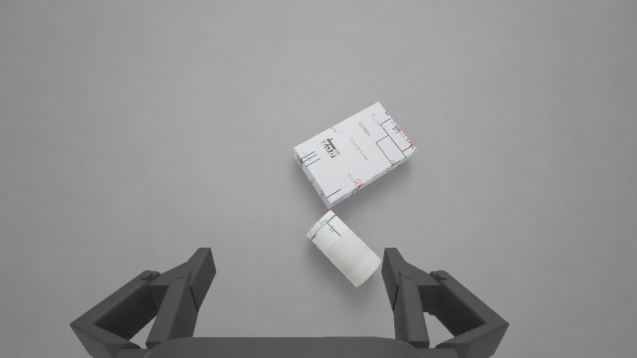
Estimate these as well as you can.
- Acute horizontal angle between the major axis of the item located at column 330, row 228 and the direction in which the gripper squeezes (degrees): 45
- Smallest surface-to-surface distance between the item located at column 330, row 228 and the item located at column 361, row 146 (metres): 0.004
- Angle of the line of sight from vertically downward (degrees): 19
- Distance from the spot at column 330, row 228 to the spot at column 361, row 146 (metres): 0.072
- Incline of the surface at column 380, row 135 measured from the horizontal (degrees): 0
